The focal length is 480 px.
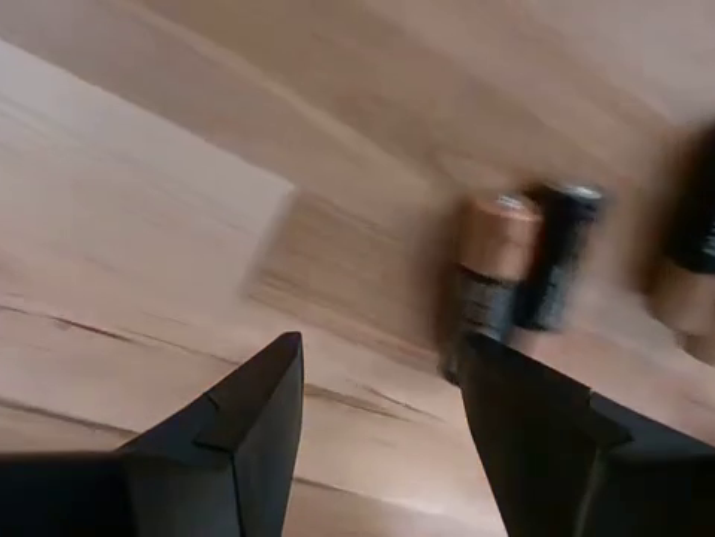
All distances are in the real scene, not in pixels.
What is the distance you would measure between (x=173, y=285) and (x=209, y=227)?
1.9cm

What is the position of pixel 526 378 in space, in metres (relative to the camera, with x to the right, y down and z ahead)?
(0.028, 0.018, 0.081)

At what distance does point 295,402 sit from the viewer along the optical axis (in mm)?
91

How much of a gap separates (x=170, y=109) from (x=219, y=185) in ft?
0.058

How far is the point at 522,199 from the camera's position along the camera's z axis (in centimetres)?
10.9

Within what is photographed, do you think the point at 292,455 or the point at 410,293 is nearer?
the point at 292,455

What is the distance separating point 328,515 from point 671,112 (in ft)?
0.508

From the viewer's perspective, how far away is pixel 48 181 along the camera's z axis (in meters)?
0.099

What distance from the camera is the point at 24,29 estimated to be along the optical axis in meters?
0.084

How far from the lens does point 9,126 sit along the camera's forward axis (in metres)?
0.092

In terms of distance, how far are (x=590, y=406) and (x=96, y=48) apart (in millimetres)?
103

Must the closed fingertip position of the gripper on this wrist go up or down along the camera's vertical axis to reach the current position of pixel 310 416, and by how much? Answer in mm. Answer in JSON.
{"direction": "down", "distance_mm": 24}

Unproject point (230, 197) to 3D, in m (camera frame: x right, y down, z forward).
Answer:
(-0.028, -0.015, 0.104)

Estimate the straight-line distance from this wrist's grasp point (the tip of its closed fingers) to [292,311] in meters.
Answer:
0.027

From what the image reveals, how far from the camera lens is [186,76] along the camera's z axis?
0.091 meters

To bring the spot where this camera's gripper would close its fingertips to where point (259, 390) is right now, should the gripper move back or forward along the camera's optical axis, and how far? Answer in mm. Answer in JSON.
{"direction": "back", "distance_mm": 35}

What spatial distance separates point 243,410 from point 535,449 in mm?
44

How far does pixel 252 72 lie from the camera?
0.300 ft

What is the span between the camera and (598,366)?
0.139m

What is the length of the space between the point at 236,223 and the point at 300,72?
3.5cm

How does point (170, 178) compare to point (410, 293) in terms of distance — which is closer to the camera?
point (170, 178)

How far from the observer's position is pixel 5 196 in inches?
3.92

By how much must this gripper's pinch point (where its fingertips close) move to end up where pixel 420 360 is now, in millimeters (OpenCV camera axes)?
(11, 6, 24)

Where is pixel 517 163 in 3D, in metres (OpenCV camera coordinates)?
(0.034, -0.023, 0.105)
